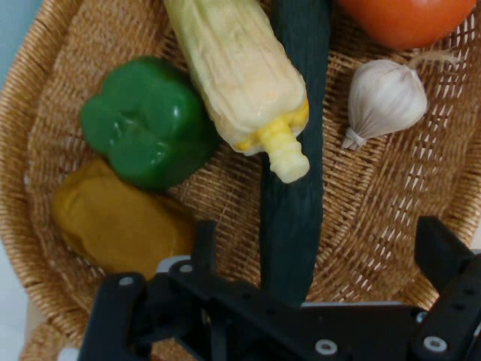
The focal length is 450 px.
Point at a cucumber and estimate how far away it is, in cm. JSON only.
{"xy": [291, 207], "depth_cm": 24.3}
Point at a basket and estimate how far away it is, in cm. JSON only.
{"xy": [415, 172], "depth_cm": 29.1}
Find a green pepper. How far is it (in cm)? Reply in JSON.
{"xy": [147, 122], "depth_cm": 24.1}
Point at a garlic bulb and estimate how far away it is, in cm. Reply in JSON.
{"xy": [388, 99], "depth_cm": 26.7}
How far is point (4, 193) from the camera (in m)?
0.246
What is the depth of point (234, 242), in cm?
30.6
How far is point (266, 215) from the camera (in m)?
0.249
